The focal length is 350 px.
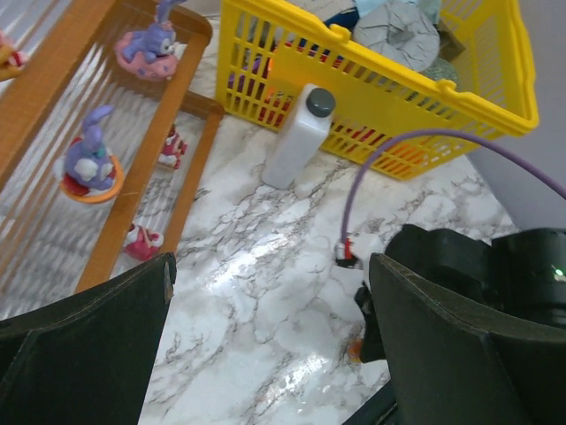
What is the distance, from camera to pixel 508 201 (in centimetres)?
75.3

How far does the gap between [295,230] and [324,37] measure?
27.7cm

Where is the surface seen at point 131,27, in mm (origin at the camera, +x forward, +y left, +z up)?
(361, 162, 199)

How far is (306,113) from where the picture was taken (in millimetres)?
423

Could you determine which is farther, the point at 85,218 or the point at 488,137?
the point at 488,137

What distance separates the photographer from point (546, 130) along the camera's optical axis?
2.138 ft

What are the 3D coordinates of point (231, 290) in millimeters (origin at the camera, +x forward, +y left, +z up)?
(480, 75, -102)

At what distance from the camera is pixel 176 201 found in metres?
0.498

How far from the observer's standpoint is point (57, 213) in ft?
1.436

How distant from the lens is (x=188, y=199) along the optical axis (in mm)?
483

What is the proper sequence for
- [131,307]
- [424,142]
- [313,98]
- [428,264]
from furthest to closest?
[424,142] > [313,98] > [428,264] > [131,307]

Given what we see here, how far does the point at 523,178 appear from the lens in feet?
2.341

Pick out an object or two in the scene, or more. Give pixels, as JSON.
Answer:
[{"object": "pink ring", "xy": [149, 44]}]

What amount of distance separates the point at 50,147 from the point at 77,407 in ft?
1.580

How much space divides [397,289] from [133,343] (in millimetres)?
86

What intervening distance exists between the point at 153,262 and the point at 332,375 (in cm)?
42.7

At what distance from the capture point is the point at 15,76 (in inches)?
7.42
